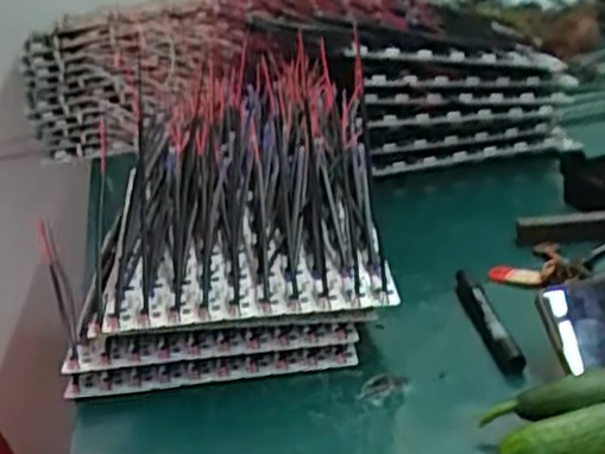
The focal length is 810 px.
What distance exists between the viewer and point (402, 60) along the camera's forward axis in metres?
0.852

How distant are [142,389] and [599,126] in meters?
0.712

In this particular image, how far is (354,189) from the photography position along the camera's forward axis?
65.0 centimetres

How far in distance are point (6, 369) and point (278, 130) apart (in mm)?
986

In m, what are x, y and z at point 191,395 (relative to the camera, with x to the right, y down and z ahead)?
(-0.073, 0.112, 0.541)

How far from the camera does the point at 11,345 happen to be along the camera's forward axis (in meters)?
1.458

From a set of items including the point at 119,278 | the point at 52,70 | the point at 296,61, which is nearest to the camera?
the point at 119,278

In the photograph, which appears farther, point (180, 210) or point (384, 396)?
point (180, 210)

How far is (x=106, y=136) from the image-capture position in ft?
3.499

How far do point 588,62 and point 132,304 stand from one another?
889mm

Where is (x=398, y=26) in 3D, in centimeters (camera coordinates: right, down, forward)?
(10.5, -21.8, 87.6)

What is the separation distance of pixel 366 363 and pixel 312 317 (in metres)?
0.049

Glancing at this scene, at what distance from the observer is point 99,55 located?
109.7cm

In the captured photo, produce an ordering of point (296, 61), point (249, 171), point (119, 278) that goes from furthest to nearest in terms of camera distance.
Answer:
1. point (296, 61)
2. point (249, 171)
3. point (119, 278)

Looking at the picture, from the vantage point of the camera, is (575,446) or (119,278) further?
(119,278)

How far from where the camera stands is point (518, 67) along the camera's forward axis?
2.847 ft

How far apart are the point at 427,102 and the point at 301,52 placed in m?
0.170

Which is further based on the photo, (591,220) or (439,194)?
(439,194)

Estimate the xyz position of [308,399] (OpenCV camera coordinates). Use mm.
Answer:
(4, 111, 522)

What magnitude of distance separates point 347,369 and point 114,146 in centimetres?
61.8

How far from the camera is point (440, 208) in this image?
35.42 inches

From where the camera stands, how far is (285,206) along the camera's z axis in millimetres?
644

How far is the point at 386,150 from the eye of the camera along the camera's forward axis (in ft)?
2.921
